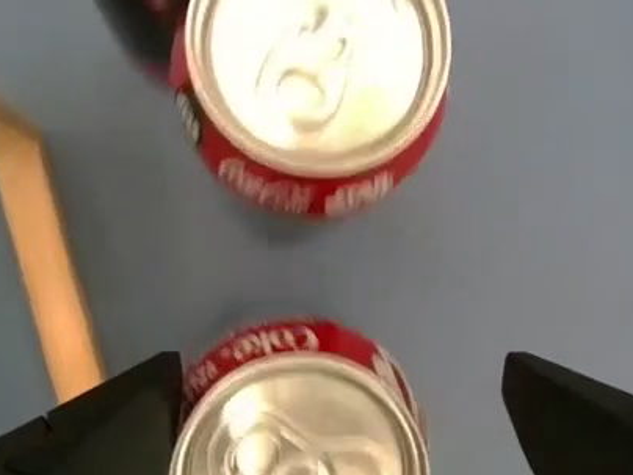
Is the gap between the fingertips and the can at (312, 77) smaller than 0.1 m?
yes
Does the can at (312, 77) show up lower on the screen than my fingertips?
no
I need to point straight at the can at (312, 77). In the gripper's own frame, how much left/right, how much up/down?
0.007 m to the left; 0.060 m up
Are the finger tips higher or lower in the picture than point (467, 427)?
higher
